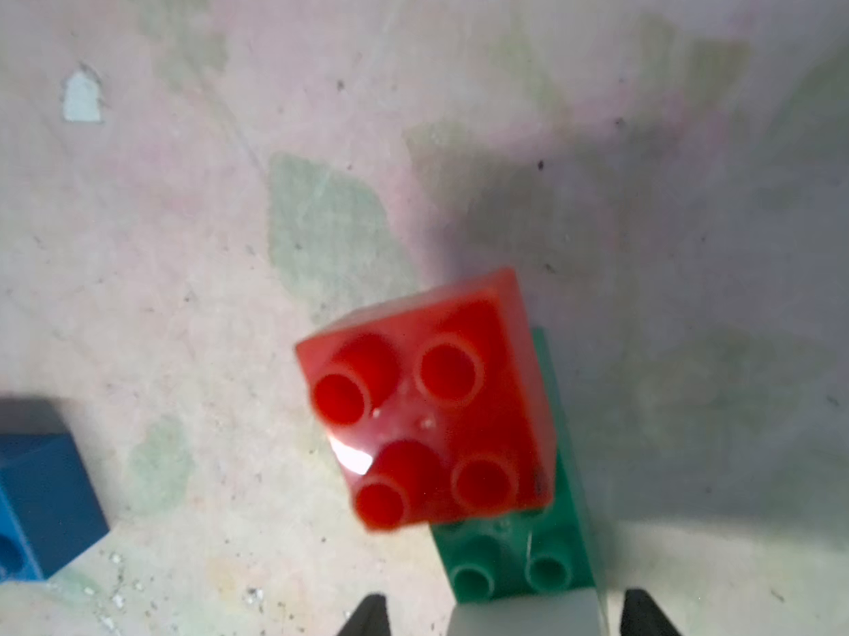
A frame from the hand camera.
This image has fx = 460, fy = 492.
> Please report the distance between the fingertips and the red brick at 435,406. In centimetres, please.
The Euclidean distance from the gripper fingertips to the red brick at 435,406 is 4.7 centimetres.
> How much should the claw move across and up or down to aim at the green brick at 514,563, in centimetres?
To line the gripper up with the green brick at 514,563, it should move 0.4 centimetres to the right and 0.6 centimetres up.
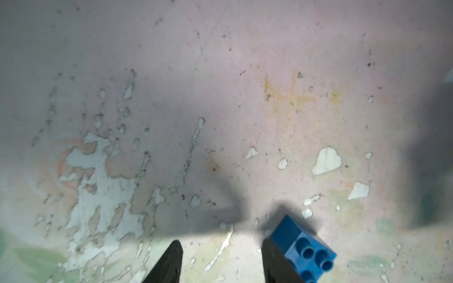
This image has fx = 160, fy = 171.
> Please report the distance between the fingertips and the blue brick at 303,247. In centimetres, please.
The Euclidean distance from the gripper fingertips to the blue brick at 303,247 is 4.8 centimetres.
